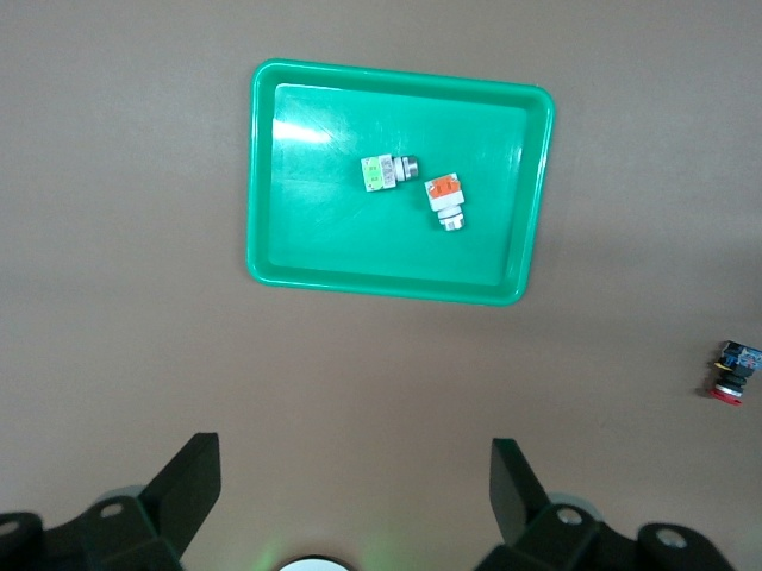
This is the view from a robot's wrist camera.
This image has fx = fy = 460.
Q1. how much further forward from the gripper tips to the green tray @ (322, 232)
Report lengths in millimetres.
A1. Still 409 millimetres.

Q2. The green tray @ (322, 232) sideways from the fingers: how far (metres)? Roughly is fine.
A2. I'd say 0.07 metres left.

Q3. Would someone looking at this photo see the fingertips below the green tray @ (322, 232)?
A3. Yes.

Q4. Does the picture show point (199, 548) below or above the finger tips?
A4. Point (199, 548) appears below the finger tips in the picture.

